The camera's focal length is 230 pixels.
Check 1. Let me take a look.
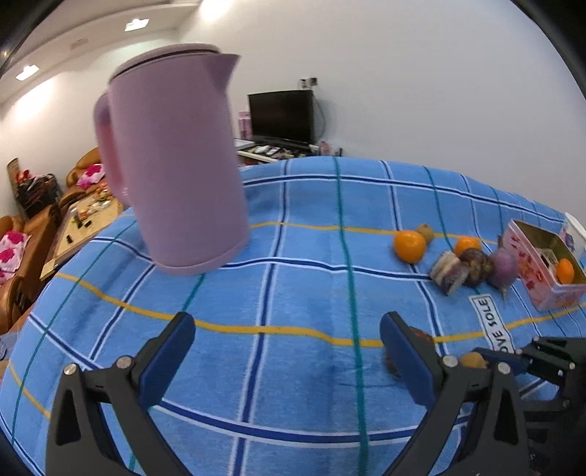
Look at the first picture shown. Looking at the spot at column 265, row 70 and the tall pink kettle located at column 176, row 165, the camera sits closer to the tall pink kettle located at column 176, row 165.
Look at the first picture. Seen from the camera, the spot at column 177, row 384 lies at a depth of 130 mm.
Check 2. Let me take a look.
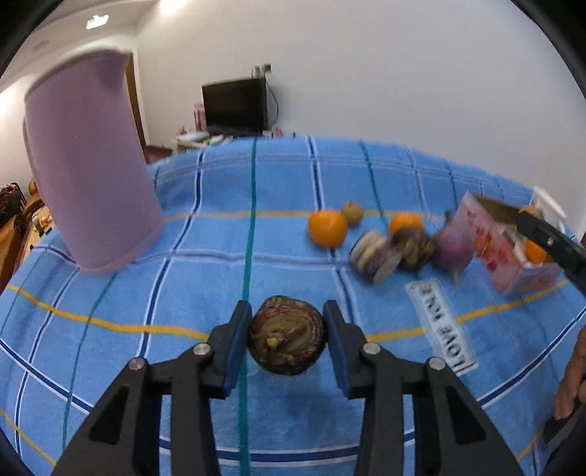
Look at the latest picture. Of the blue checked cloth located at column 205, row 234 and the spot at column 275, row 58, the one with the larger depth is the spot at column 275, row 58.
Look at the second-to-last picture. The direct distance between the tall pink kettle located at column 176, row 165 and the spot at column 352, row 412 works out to 237 mm.
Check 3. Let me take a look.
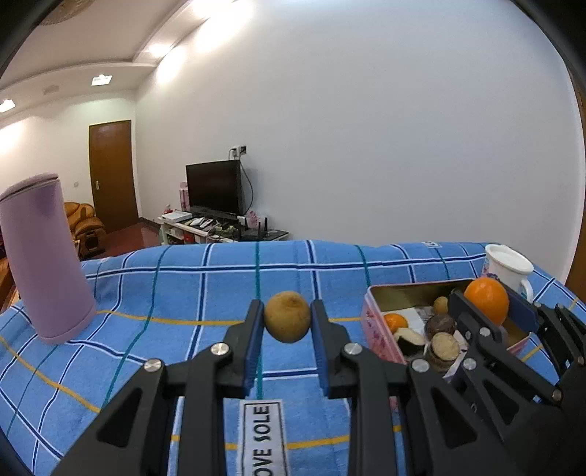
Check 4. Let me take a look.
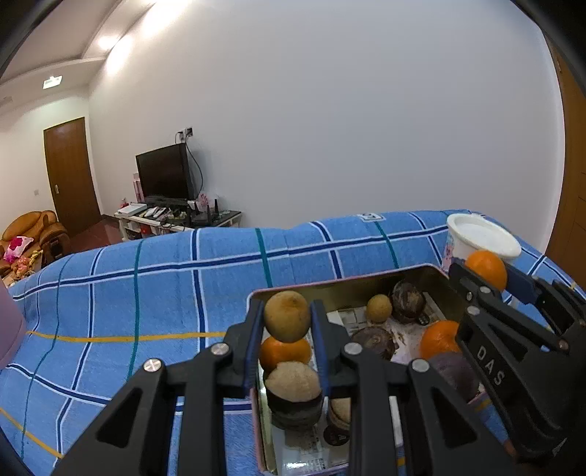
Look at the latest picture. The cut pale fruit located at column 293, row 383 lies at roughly 117 mm from the camera.
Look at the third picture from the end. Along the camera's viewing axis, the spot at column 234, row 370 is 77 mm out.
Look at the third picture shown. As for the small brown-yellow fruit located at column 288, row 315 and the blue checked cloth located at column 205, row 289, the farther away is the blue checked cloth.
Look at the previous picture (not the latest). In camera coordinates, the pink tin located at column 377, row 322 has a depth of 213 mm.
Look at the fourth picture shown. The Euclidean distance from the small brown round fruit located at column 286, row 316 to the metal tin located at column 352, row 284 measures 117 mm.
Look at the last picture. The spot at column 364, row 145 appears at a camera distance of 993 mm.
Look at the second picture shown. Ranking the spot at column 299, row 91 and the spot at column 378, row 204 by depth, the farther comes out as the spot at column 299, row 91.
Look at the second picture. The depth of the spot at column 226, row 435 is 93 mm.
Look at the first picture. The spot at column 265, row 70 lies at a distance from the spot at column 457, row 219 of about 2184 mm.
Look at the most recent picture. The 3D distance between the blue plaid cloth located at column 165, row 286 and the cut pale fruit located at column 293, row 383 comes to 178 mm.
